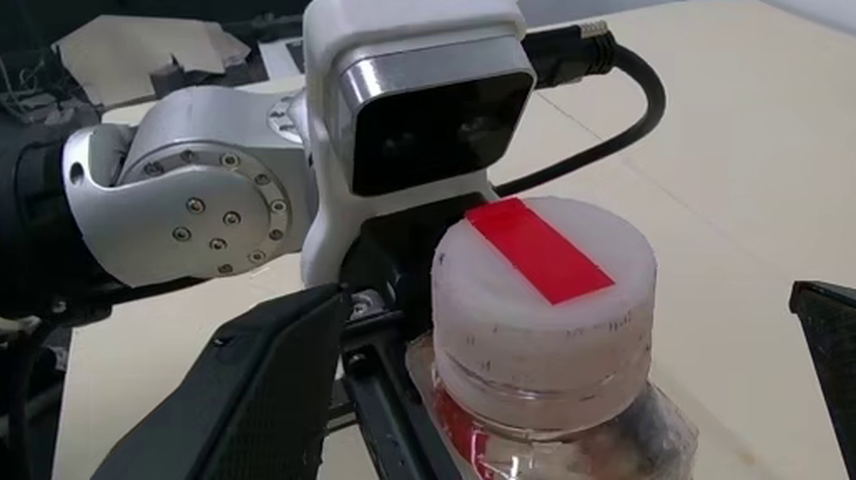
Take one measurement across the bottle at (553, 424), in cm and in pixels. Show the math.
Real span ≈ 4.5 cm
Edges: (450, 449), (665, 398)
Span in pixels = √((665 − 450)² + (449 − 398)²) = 221 px
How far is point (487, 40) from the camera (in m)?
0.14
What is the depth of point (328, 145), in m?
0.16
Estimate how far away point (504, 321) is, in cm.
10.4
